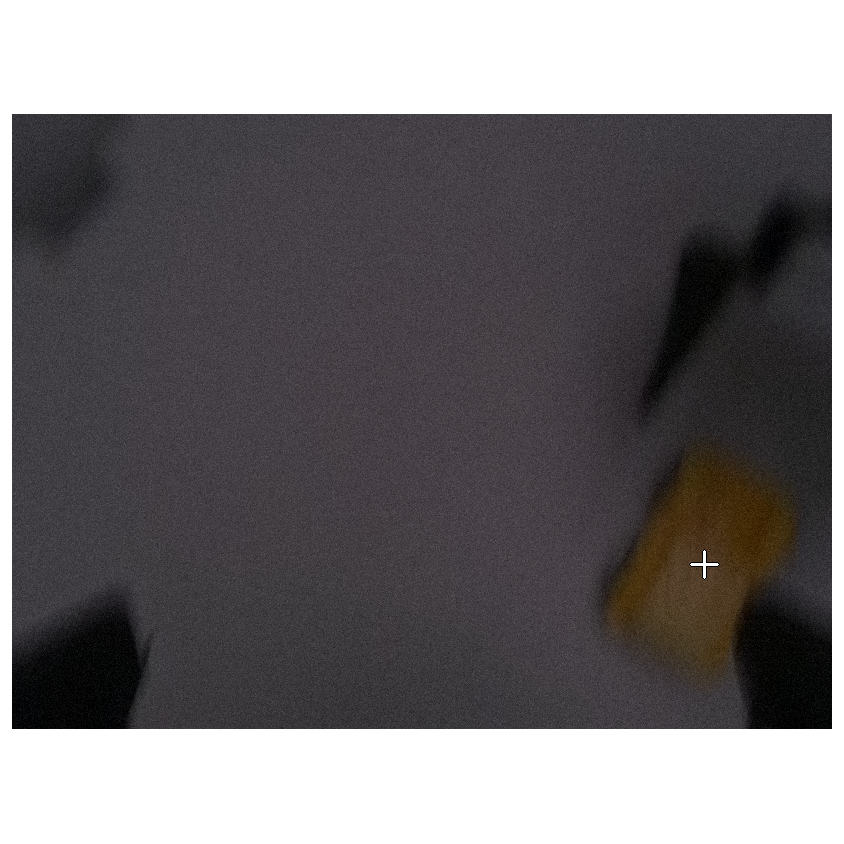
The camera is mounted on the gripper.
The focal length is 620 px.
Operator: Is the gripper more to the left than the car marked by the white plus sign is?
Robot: Yes
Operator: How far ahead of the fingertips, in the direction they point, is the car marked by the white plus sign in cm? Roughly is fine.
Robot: 14
